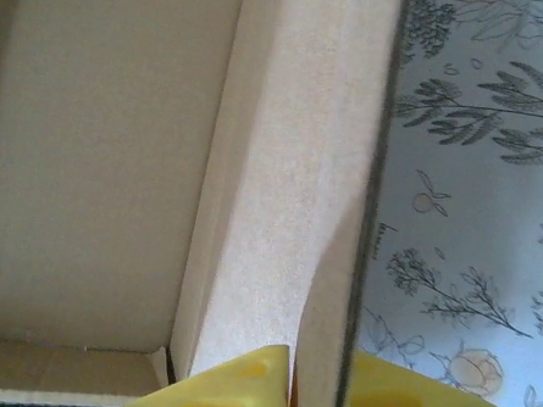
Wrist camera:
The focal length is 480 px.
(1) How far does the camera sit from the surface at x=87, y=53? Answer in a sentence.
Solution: Judging by eye, the surface at x=87, y=53 is 11.0in from the camera.
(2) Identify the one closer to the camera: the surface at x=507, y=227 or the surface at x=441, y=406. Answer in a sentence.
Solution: Of the two, the surface at x=507, y=227 and the surface at x=441, y=406, the one nearest the camera is the surface at x=441, y=406.
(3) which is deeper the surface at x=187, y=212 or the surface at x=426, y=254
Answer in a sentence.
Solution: Looking at the surface at x=187, y=212 and the surface at x=426, y=254, the one further back is the surface at x=187, y=212.
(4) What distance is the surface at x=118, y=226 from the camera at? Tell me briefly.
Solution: The depth of the surface at x=118, y=226 is 11.4in.
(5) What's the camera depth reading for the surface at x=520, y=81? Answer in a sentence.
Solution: In this image, the depth of the surface at x=520, y=81 is roughly 6.5in.
